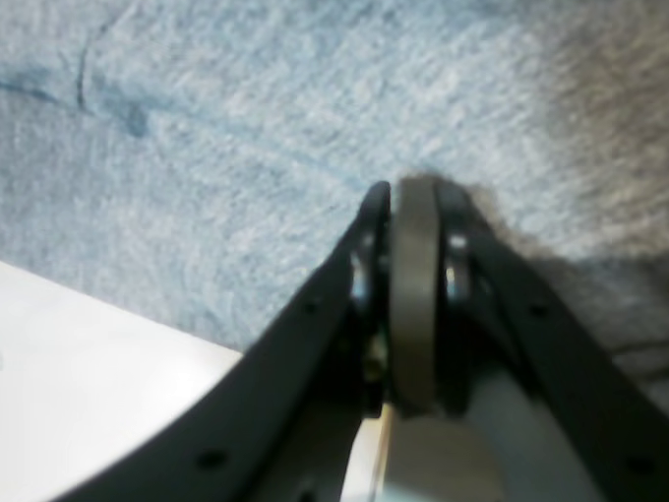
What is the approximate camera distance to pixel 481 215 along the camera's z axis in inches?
4.37

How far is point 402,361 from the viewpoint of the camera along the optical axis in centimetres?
9.1

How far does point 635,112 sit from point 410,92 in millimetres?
46

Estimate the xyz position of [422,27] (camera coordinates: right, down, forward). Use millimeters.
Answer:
(19, -47, 113)

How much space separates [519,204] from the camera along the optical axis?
0.350 feet

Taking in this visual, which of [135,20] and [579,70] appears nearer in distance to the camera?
[579,70]

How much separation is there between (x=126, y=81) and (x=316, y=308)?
102 millimetres

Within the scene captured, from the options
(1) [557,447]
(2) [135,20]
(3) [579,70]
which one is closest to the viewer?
(1) [557,447]

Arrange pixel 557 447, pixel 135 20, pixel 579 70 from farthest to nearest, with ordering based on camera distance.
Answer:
pixel 135 20 → pixel 579 70 → pixel 557 447

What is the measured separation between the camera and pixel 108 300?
7.00 inches

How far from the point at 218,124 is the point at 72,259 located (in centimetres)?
7.2

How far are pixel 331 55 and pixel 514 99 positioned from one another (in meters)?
0.044

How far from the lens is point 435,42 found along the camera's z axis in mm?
113

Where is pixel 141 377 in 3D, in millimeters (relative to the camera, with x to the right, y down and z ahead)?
(-58, 39, 177)

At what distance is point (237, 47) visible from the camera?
0.453 feet

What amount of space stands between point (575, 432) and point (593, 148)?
0.062 metres

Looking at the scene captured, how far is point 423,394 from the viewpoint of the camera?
0.092 m

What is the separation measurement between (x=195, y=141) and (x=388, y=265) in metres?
0.078

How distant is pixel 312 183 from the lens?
135 mm

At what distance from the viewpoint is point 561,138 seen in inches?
3.98

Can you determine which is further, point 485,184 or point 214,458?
point 485,184

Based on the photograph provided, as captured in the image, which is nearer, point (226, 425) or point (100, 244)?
point (226, 425)

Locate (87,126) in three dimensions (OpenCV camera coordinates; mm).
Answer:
(-69, -35, 170)
